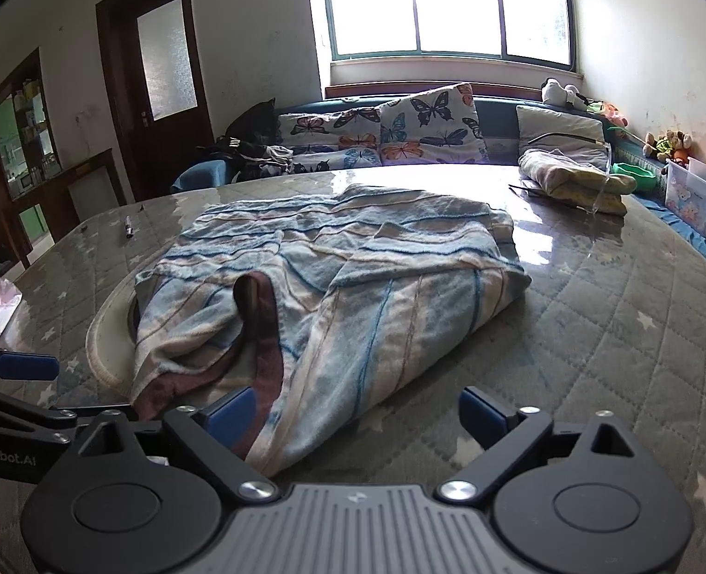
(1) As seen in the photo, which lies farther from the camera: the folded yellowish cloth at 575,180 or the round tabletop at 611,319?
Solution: folded yellowish cloth
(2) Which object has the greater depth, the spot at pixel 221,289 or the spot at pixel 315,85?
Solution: spot at pixel 315,85
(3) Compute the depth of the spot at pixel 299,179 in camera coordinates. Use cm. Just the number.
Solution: 61.1
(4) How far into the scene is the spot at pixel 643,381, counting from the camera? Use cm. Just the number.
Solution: 17.7
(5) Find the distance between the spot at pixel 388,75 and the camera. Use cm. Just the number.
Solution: 228.3
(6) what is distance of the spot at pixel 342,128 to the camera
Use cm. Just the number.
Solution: 178.4
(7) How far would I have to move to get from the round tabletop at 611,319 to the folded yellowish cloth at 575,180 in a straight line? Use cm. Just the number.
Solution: 25.4
